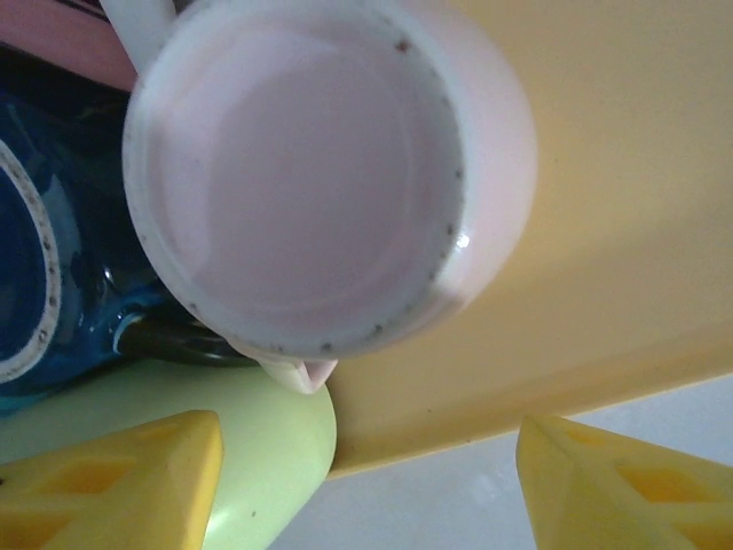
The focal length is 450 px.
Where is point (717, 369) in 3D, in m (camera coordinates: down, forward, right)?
(0.030, 0.142, 0.113)

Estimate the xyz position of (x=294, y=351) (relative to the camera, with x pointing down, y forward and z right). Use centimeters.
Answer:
(1.1, 6.7, -1.0)

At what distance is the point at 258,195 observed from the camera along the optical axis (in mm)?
64

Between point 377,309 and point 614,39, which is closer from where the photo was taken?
point 377,309

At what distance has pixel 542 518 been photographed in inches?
3.28

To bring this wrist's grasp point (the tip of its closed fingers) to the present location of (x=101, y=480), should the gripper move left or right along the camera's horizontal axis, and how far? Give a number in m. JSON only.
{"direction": "left", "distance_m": 0.044}

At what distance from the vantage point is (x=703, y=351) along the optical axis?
145 millimetres

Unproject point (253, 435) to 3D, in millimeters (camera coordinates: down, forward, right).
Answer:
(48, 133, -33)

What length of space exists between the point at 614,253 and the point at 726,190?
3.5 centimetres

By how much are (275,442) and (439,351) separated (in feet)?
0.223

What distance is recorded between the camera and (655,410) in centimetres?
15.8

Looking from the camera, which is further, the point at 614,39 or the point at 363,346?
the point at 614,39

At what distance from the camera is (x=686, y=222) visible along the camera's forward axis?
0.139m

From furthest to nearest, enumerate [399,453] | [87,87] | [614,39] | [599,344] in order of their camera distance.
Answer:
[399,453] > [599,344] > [614,39] > [87,87]

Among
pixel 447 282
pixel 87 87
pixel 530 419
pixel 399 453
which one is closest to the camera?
pixel 447 282

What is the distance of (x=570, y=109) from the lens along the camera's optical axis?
140mm

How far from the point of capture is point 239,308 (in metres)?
0.068

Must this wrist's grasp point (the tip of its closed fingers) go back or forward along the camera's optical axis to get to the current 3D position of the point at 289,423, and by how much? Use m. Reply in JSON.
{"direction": "forward", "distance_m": 0.054}

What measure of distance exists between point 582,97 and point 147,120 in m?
0.128

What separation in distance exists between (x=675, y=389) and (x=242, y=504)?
0.140 meters

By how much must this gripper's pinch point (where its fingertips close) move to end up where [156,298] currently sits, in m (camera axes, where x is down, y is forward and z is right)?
(-0.027, 0.024, -0.056)

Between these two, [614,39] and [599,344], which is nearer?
[614,39]

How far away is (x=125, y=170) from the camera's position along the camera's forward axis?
0.068 meters

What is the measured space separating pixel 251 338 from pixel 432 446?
0.128m

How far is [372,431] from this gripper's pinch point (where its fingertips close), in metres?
0.096

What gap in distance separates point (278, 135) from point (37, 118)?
0.246ft

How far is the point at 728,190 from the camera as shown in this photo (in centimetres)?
13.4
